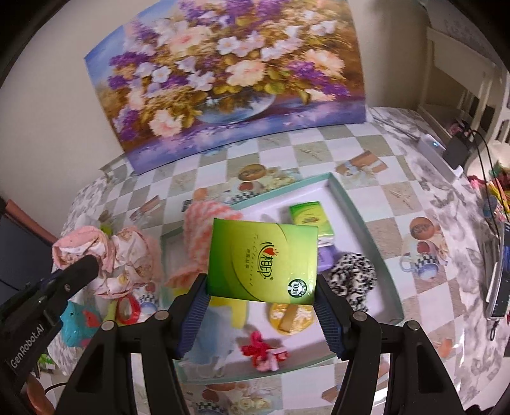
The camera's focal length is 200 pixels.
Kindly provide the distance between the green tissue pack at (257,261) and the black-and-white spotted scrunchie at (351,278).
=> 143 mm
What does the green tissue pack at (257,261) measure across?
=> 62 mm
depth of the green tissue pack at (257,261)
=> 108 mm
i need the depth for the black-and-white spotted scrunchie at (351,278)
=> 197 mm
